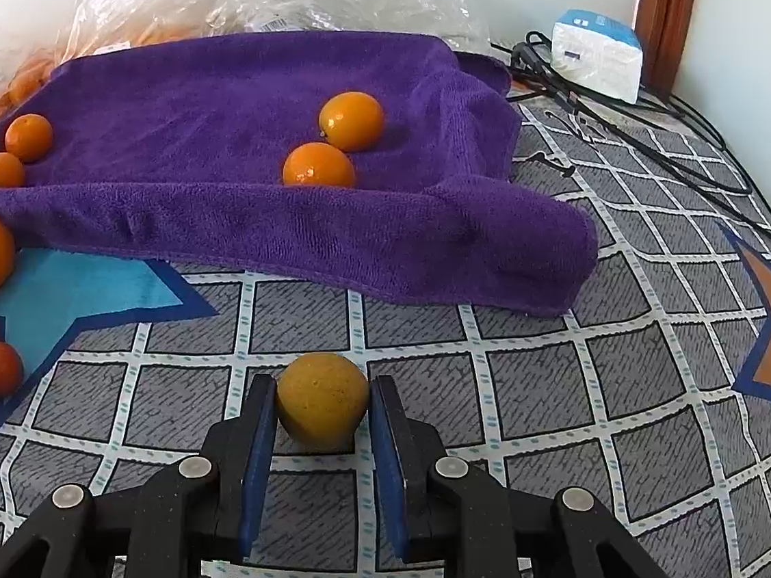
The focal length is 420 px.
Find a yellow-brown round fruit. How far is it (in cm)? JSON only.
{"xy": [320, 390], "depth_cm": 10.8}
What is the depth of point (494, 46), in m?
0.351
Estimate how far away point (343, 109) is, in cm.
20.7
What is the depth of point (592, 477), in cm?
10.6
